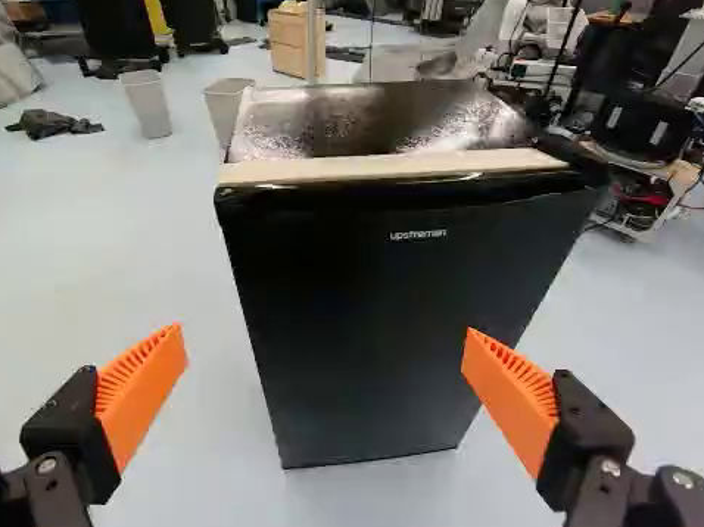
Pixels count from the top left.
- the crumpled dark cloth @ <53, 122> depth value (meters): 2.37
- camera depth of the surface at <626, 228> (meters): 1.60
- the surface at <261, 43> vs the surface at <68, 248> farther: surface at <261, 43>
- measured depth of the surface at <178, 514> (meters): 0.81
